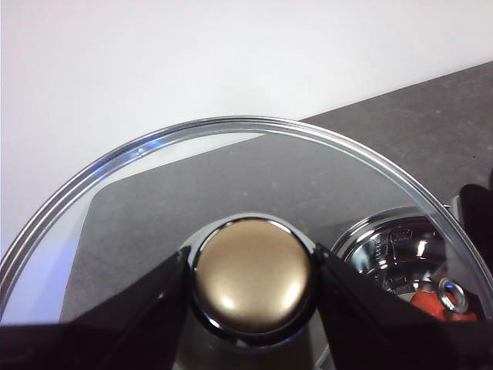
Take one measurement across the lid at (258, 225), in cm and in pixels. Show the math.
Physical size ~ 20.2 cm
Edge pixels: (26, 225), (458, 225)
Size in the image = 458 - 26 = 432 px
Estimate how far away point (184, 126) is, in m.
0.180
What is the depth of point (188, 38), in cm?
67.7
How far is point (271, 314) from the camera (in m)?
0.100
